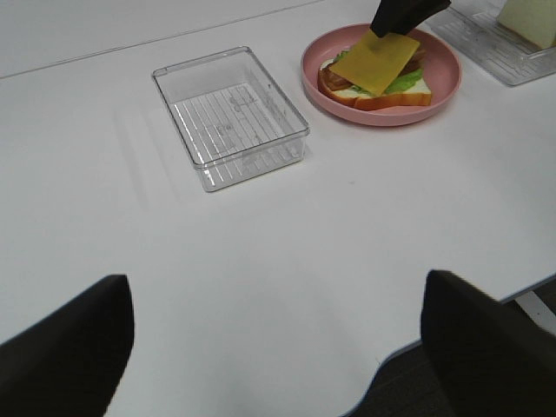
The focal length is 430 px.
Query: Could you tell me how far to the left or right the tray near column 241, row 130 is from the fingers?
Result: Left 3.7 centimetres
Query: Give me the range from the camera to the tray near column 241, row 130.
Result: 53.7 centimetres
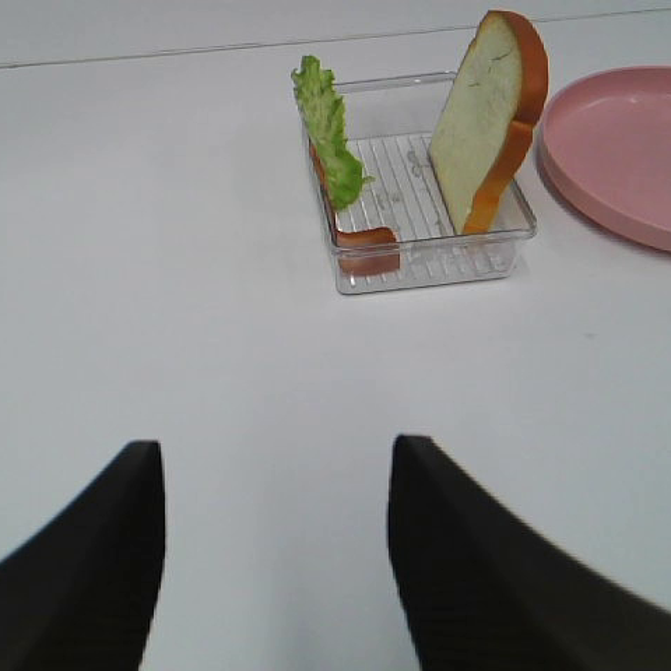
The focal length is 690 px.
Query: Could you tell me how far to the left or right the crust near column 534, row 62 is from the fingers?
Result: Right 16.2 centimetres
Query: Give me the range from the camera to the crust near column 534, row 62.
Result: 41.7 centimetres
